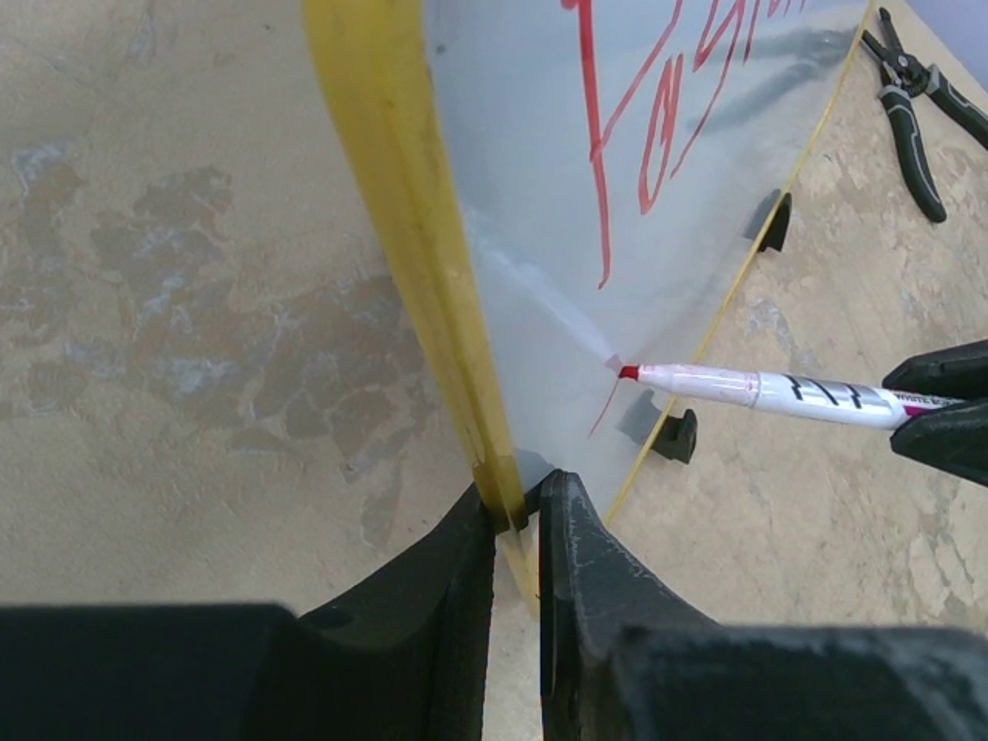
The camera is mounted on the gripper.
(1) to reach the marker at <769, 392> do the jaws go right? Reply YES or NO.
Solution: YES
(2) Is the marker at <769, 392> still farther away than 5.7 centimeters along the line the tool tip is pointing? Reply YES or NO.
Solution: NO
